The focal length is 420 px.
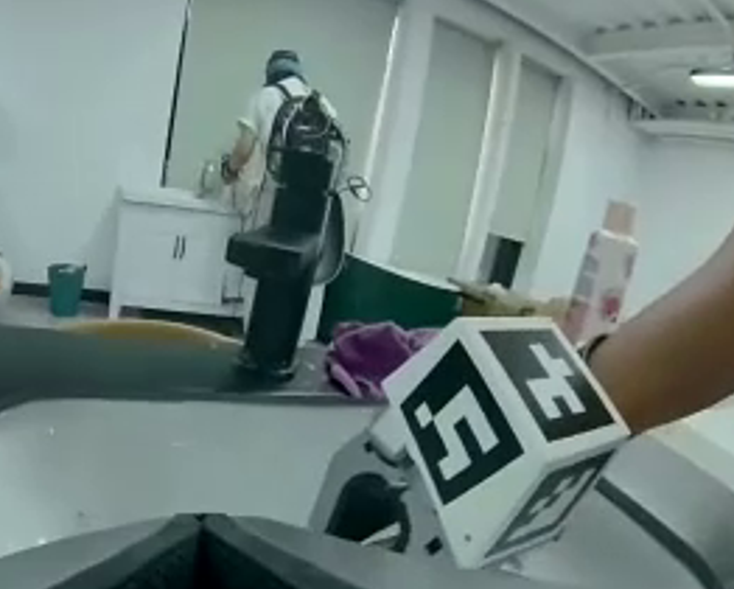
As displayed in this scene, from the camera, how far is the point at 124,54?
81.95 inches

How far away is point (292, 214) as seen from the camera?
30.4 centimetres

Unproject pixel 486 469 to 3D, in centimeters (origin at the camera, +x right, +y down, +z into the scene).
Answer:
(4.6, 6.3, 15.8)

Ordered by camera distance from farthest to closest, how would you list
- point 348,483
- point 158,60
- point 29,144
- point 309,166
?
point 158,60
point 29,144
point 309,166
point 348,483

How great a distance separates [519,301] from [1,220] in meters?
3.537

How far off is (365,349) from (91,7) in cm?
281.3

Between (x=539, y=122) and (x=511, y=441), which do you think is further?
(x=539, y=122)

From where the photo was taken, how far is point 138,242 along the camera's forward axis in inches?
78.61

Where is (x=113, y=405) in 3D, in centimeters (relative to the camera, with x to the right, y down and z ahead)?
(-16.3, 7.7, 24.0)

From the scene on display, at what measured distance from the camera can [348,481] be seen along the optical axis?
23.6 cm

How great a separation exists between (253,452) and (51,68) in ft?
9.042

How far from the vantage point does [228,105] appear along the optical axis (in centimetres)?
258.6

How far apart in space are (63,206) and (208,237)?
0.991m

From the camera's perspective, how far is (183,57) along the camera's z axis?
2352 millimetres

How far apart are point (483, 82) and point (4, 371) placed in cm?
396.7

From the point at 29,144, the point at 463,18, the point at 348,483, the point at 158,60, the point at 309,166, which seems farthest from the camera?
the point at 463,18

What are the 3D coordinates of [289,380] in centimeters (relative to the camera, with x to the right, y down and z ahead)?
(-6.0, 7.0, 34.1)

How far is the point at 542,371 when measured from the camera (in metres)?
0.176

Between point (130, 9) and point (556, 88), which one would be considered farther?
point (556, 88)

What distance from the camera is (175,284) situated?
2174 mm

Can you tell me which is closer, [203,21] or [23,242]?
[23,242]

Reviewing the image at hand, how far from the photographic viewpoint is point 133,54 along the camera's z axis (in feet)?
6.922

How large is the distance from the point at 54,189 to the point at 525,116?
12.711 ft
